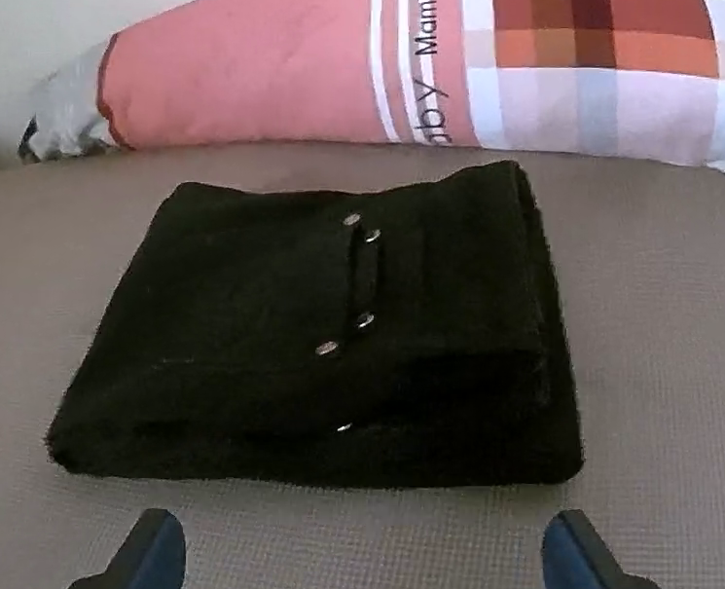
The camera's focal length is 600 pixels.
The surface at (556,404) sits twenty-five centimetres from the camera.
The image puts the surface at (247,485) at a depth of twenty-seven centimetres.
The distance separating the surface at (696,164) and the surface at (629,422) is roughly twenty-eight centimetres.
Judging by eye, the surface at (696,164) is forty-four centimetres from the camera.
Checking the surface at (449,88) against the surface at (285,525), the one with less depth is the surface at (285,525).
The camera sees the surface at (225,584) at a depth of twenty-three centimetres.
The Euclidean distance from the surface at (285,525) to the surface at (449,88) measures thirty-four centimetres.
